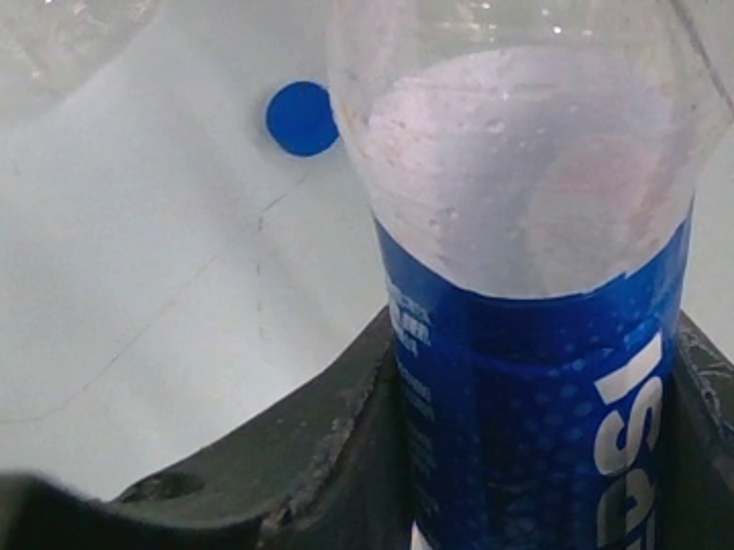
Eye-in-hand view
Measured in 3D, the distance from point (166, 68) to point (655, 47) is 366 mm.
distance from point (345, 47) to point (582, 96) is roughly 26 mm
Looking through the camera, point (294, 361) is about 352 mm away.
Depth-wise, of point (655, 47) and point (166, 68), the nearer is point (655, 47).
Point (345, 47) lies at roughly 91 mm from the camera.
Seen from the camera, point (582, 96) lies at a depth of 80 mm.
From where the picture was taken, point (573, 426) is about 98 mm away.
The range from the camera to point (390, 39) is 86 mm.
